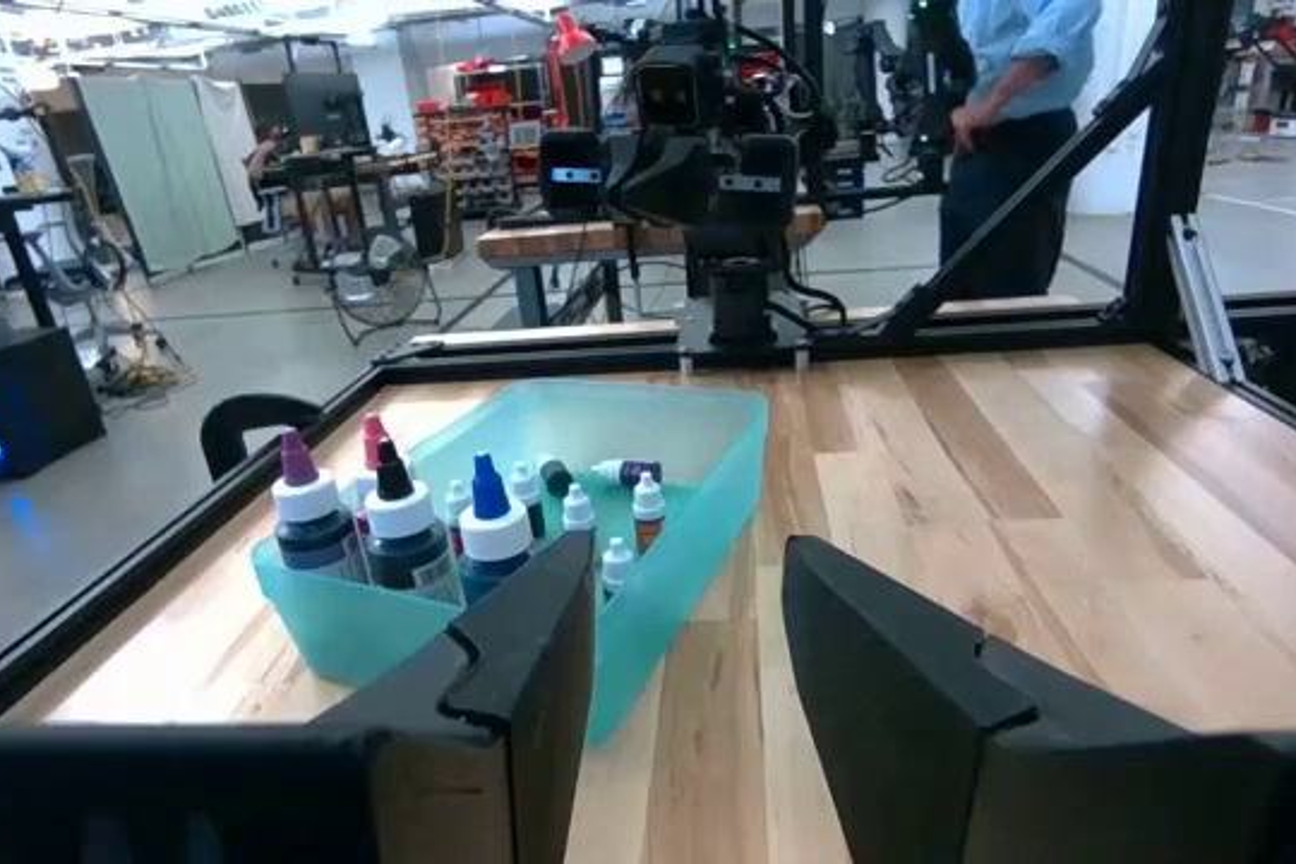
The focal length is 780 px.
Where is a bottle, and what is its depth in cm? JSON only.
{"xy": [315, 536], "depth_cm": 35.0}
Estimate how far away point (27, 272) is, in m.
3.598
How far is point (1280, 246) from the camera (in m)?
3.200
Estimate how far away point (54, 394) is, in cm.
321.3
